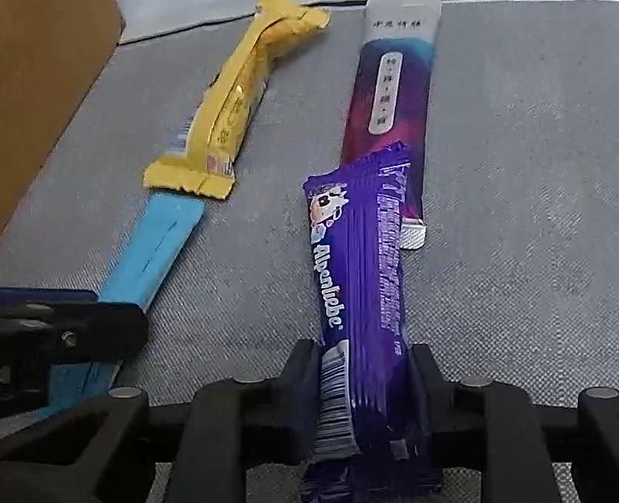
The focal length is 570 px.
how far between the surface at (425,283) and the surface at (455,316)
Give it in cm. roughly 1.6 centimeters
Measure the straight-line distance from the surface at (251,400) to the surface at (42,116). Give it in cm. roughly 25.2 centimeters
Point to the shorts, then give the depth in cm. I'd need a view that shows the shorts, and this one doesn't.
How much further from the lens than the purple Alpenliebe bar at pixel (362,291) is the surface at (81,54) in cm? roughly 16.7 centimeters
